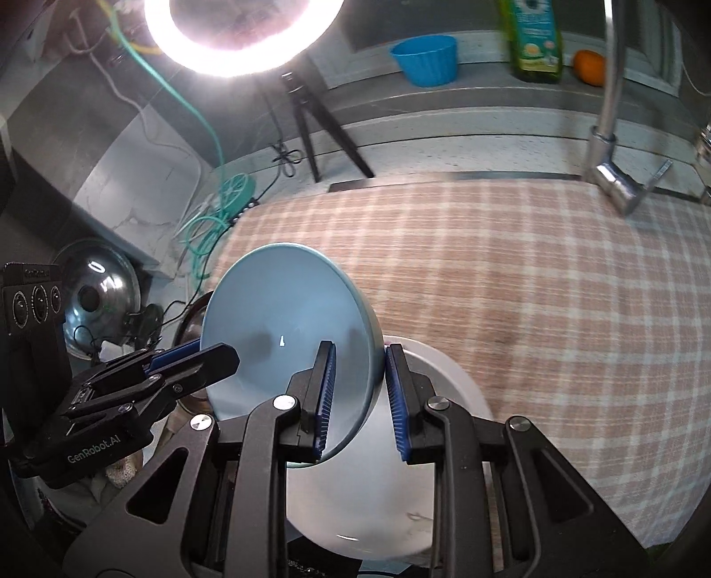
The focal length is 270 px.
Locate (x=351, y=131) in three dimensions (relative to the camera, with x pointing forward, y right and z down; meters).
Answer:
(0.437, -0.009, -0.267)

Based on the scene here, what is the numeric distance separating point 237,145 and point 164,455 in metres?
0.646

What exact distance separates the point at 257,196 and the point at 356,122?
0.255 meters

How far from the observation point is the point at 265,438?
0.061 m

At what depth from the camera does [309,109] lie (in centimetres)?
32.5

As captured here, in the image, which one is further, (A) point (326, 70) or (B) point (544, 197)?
(A) point (326, 70)

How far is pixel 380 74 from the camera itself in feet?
1.367

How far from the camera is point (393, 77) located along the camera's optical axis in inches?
15.68

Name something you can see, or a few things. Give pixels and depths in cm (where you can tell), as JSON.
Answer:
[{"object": "bowl", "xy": [289, 338], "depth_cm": 15.3}, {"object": "steel lid", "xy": [100, 285]}]

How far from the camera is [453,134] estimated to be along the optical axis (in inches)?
15.10

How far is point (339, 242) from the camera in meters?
0.333

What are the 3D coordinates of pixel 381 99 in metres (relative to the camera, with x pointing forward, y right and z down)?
(0.377, 0.041, -0.297)

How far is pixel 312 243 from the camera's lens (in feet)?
1.156

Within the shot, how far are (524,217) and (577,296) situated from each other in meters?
0.103

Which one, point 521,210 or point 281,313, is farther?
point 521,210

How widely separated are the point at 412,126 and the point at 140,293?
0.743m

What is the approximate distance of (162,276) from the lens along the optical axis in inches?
21.69

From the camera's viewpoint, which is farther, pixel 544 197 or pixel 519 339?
pixel 544 197
